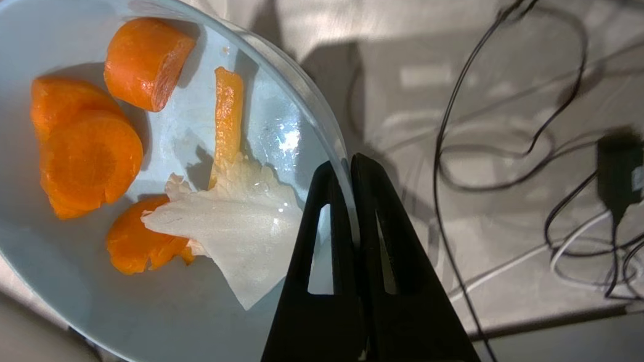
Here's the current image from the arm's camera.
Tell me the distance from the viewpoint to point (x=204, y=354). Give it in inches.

5.7

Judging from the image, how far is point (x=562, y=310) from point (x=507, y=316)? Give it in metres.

0.105

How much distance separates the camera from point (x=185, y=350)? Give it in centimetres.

14.9

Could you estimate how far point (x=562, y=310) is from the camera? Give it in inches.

31.7

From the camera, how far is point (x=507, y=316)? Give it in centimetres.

83.9

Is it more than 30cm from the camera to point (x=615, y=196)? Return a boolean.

true

